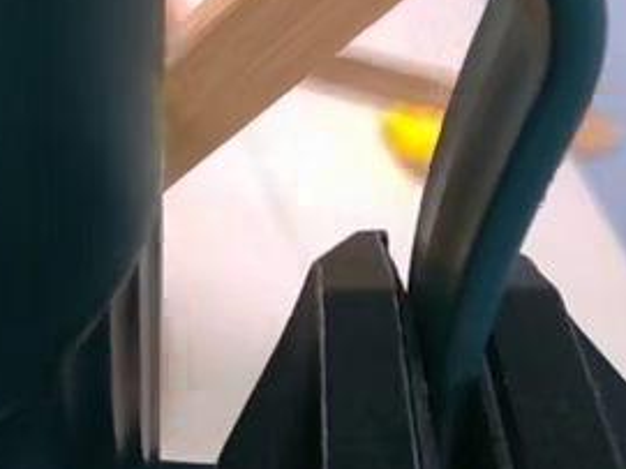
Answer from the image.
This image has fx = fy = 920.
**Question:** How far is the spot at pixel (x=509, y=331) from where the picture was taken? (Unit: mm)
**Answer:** Around 72 mm

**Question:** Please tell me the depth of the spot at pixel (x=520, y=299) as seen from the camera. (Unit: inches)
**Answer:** Around 2.9 in

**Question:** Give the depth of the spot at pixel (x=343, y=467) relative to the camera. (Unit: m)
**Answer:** Around 0.061 m

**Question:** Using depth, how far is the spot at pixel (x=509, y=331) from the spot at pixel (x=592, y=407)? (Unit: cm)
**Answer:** Around 0.9 cm

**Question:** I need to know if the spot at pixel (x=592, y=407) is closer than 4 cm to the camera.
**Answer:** No

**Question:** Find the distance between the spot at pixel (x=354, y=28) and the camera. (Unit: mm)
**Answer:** Around 177 mm

